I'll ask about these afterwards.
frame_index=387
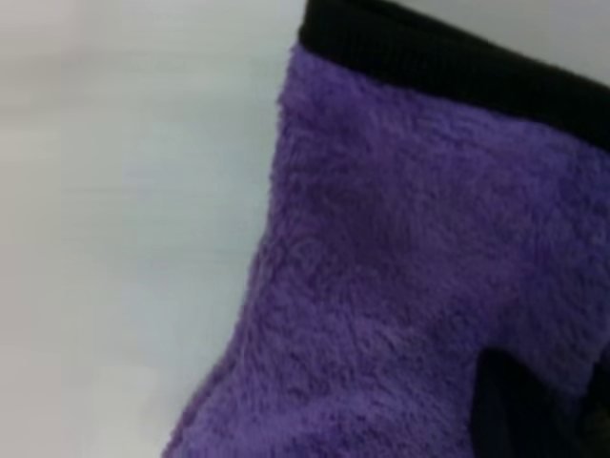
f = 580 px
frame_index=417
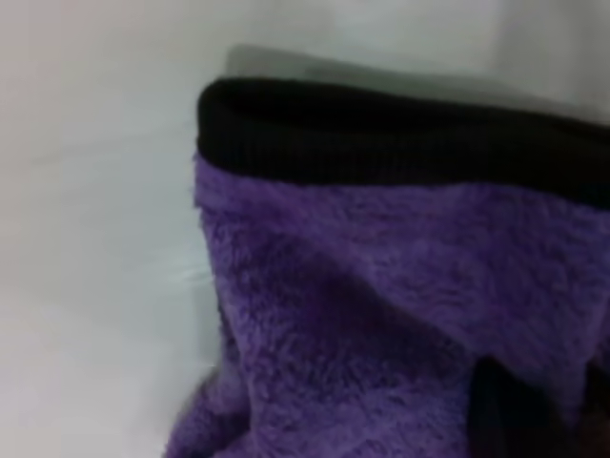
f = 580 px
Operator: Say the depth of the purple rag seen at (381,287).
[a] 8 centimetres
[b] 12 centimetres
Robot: b
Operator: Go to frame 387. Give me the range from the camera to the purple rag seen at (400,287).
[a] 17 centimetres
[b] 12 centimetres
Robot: b
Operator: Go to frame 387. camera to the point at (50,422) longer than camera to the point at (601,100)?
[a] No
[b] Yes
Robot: b
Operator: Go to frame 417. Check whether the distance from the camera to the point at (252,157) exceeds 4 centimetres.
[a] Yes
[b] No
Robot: a
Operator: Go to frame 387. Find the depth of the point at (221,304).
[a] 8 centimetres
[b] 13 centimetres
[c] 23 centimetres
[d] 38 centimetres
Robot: b
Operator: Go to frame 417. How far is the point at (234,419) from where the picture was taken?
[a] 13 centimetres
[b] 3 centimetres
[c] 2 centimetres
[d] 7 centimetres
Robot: a
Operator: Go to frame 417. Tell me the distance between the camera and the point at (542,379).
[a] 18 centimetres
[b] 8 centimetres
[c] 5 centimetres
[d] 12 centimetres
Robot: d
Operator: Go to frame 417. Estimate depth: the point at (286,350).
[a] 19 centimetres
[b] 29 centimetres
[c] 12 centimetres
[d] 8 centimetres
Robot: c
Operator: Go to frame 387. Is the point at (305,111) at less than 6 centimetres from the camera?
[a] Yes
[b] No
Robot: b
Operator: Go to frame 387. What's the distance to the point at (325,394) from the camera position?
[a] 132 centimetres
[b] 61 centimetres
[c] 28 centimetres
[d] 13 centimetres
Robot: d
